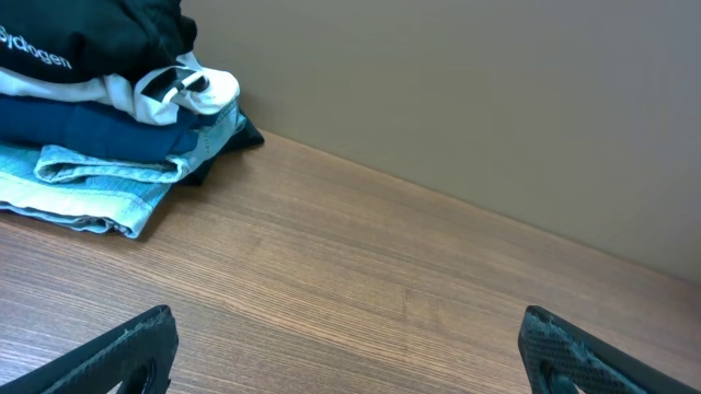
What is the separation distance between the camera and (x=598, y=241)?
0.653 metres

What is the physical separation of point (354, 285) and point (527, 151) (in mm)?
397

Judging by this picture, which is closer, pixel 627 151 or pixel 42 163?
pixel 42 163

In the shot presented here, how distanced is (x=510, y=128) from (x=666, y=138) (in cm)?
23.4

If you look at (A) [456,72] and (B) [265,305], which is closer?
(B) [265,305]

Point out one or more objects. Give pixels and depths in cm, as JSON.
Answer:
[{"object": "clothes", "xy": [104, 27], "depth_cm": 27.3}, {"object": "white garment", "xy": [193, 93], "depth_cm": 36.3}]

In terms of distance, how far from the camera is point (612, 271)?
60.0cm

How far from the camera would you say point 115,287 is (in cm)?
27.5

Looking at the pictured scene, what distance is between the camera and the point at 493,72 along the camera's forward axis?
52.8 centimetres

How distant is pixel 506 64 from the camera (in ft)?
1.705

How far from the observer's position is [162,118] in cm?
33.6

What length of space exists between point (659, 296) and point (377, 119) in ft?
1.814

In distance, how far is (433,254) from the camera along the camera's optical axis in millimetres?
464

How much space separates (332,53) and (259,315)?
408 mm

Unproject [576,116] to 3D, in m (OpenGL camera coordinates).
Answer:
(0.349, 0.126, -0.545)

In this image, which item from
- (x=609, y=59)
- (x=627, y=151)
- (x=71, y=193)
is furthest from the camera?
(x=627, y=151)

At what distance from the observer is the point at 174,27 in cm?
36.1

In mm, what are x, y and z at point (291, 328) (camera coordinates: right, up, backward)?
(-50, -110, -297)
